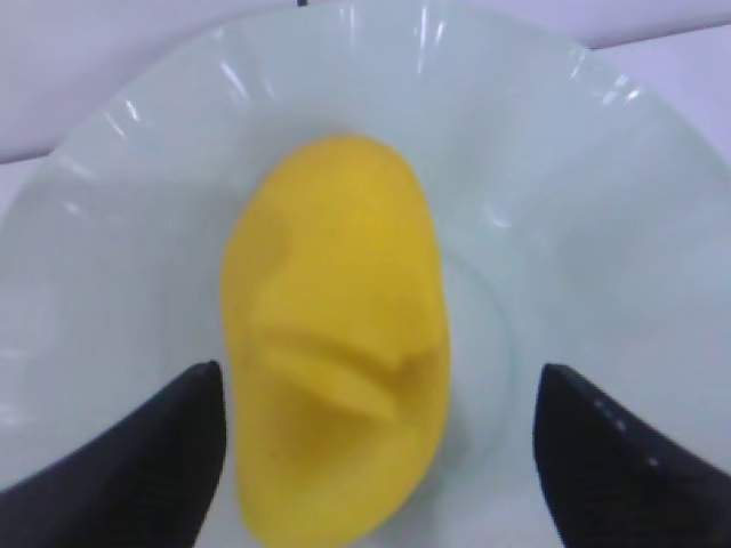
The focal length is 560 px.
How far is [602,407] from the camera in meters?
0.10

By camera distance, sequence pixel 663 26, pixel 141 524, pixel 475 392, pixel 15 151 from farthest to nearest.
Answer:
pixel 663 26 > pixel 15 151 > pixel 475 392 > pixel 141 524

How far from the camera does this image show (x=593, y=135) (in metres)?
0.17

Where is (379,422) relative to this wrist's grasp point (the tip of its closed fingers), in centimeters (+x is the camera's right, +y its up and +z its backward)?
(0.0, -0.4, -1.0)

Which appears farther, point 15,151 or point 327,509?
point 15,151

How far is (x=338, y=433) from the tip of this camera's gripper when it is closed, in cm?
1.4

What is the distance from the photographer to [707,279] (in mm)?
158

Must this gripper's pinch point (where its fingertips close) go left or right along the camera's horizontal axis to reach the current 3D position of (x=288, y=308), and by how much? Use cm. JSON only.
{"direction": "left", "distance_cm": 2.2}

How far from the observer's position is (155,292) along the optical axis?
0.564ft

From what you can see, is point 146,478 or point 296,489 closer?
point 146,478

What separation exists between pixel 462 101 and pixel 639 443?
0.12 m

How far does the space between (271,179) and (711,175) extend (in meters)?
0.12

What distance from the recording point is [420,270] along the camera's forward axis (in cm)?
14.4

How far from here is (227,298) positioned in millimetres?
154

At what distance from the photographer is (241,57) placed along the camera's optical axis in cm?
16.5

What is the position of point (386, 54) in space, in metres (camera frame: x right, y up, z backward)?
(0.006, 0.061, -0.171)

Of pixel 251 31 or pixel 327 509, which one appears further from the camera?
pixel 251 31

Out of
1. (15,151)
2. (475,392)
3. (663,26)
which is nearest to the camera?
(475,392)

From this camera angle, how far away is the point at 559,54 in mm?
166

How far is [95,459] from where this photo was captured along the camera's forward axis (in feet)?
0.26

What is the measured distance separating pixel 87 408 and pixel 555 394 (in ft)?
0.40

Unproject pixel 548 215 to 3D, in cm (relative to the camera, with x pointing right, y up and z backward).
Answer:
(6.0, 1.2, -18.4)

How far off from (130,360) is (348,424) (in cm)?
7.5

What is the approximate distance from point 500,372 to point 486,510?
0.04m

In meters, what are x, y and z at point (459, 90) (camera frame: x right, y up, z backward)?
(0.029, 0.050, -0.174)

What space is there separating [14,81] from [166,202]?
0.260ft

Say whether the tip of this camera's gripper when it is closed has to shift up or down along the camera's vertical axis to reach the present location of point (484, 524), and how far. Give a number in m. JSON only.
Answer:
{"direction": "down", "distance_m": 0.047}
